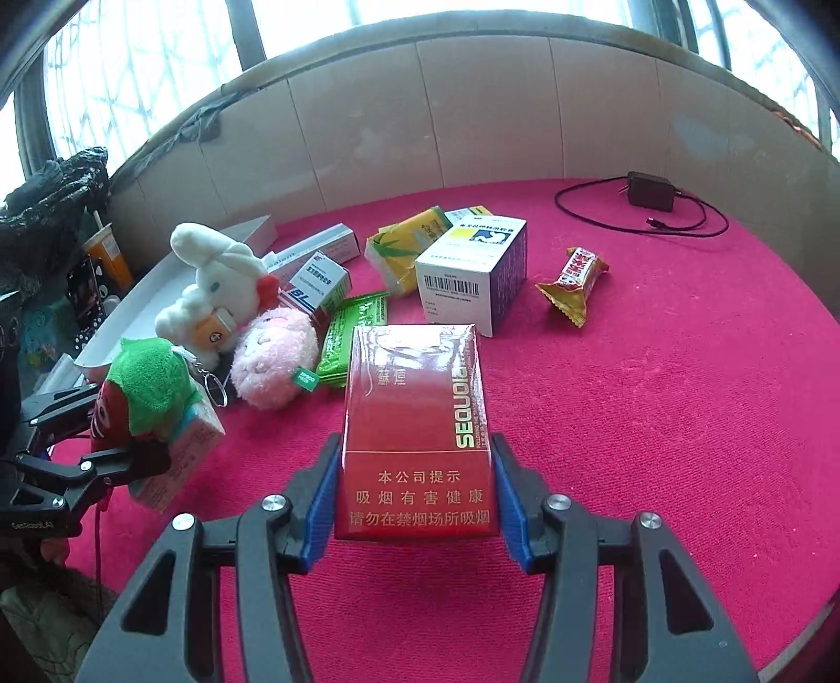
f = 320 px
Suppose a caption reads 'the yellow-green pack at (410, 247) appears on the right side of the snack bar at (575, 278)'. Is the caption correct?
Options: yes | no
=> no
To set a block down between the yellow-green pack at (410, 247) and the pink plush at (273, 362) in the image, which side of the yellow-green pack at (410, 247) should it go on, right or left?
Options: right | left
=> left
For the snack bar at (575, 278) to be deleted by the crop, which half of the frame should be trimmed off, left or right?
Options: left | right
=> right
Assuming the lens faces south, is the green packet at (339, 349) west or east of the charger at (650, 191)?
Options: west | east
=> east
